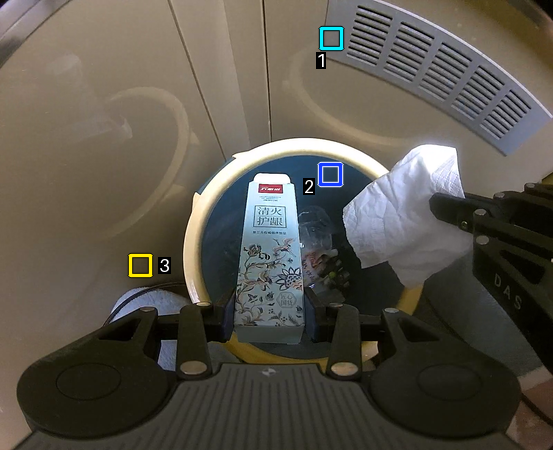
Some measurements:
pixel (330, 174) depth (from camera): 14.0 in
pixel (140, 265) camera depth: 11.3 in
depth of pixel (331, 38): 7.5 in
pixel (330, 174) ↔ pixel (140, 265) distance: 11.1 in
